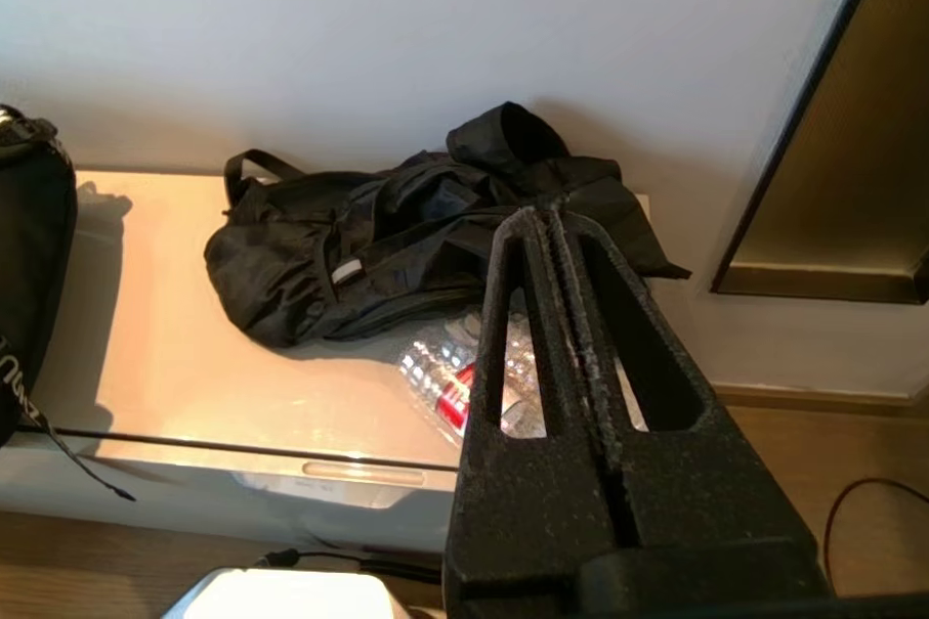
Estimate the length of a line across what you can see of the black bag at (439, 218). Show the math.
Physical size ≈ 45.5 cm
Edge pixels: (207, 262), (623, 185)
Apparent size = sqrt((623 - 207)^2 + (262 - 185)^2) = 423 px
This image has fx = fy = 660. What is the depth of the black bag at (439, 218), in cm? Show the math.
Distance = focal length * physical size / apparent size = 660 * 45.5 / 423 = 71.0 cm
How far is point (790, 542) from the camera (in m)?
0.067
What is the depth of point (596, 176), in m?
0.702
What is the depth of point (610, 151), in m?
0.771
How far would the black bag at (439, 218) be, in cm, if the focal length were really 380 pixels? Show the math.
Distance = focal length * physical size / apparent size = 380 * 45.5 / 423 = 40.9 cm
